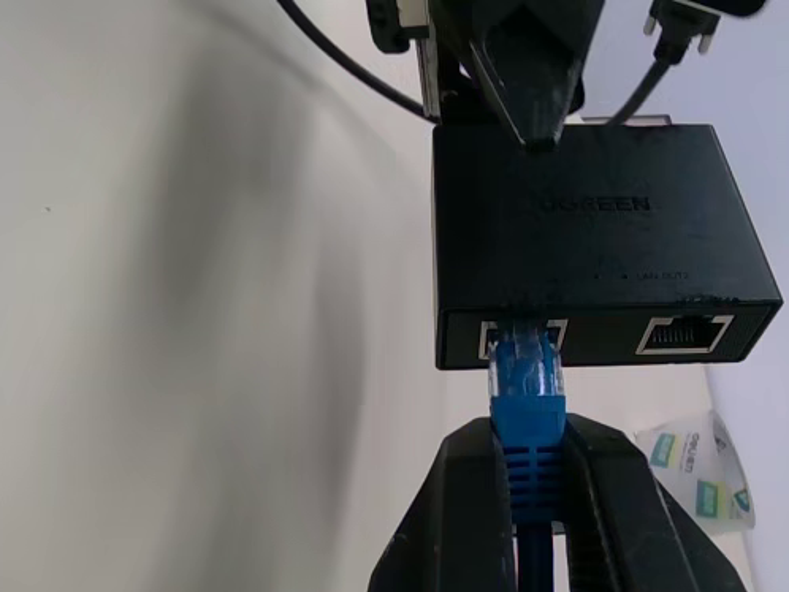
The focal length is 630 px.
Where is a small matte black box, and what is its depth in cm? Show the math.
Position in the image: (615, 238)
Edge pixels: (434, 247), (757, 242)
Apparent size = √((757 - 434)² + (247 - 242)²) = 323 px
True size ≈ 6.0 cm
Depth = focal length · true size / apparent size = 630 · 6.0 / 323 = 11.7 cm
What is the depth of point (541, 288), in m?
0.106
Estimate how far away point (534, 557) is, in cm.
8.9
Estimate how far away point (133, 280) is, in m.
0.161
